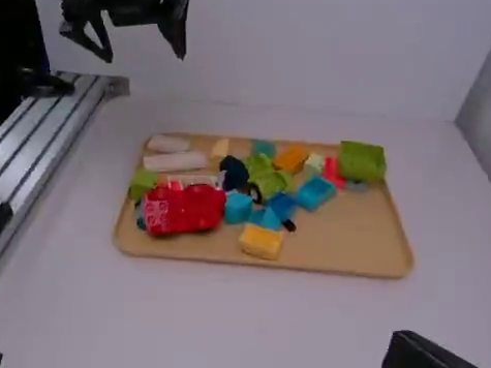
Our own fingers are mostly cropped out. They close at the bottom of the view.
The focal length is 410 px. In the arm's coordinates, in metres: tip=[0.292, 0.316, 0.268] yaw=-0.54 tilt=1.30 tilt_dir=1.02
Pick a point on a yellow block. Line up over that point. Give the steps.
Yellow block: pixel (262, 241)
Going straight down, the gripper lands: below the image
Offset right in the image ~ 0.092 m
Offset up in the image ~ 0.298 m
Image right, in the arm's axes = (cos(yaw), sin(yaw)) = (cos(-0.54), sin(-0.54)) = (0.858, -0.514)
Image up, in the arm's axes = (-sin(yaw), cos(yaw)) = (0.514, 0.858)
Move = offset right * image right + offset up * image up = 0.092 * (0.858, -0.514) + 0.298 * (0.514, 0.858) = (0.232, 0.208) m
Target = tip + move = (0.292, 0.316) + (0.232, 0.208) = (0.524, 0.524) m
Distance to move = sqrt(0.232**2 + 0.208**2) = 0.312 m
Lined up before the move (within 0.02 m)? 0.312 >= 0.02, so no
